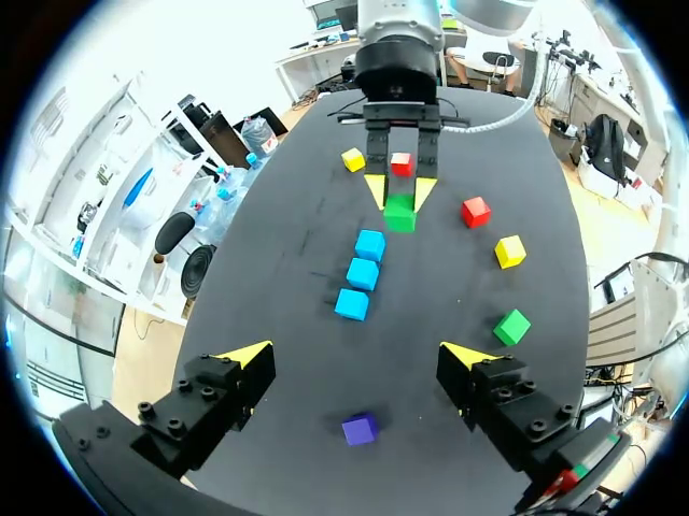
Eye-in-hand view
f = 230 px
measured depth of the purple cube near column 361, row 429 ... 7.8 inches
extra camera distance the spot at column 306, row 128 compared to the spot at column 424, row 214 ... 8.3 inches
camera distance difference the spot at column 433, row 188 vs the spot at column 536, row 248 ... 3.5 inches
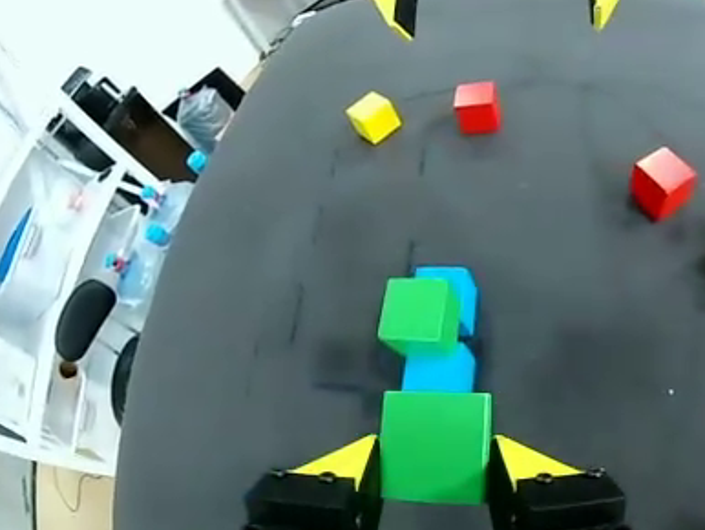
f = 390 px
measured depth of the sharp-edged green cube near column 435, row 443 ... 3.6 inches
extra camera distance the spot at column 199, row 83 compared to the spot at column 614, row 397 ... 65.3 inches
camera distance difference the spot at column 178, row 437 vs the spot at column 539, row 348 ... 3.7 inches
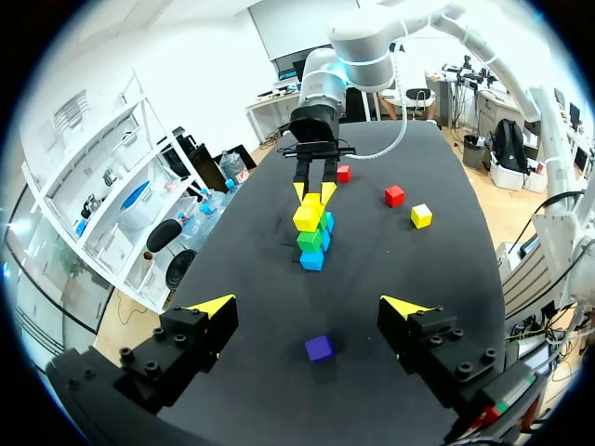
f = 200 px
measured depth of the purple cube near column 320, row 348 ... 8.8 inches
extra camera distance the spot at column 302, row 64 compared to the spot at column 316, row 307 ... 70.2 inches
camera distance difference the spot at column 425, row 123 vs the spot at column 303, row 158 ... 10.7 inches
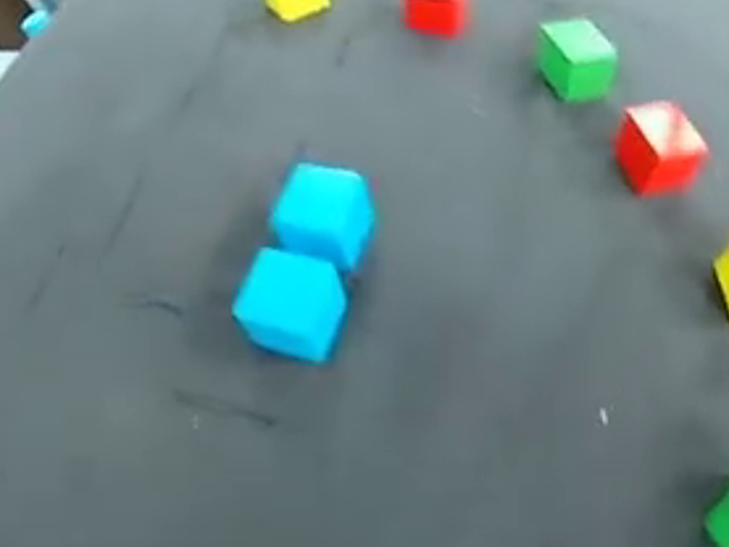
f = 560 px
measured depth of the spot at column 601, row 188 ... 9.6 inches
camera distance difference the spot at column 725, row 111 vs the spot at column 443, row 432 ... 2.5 inches
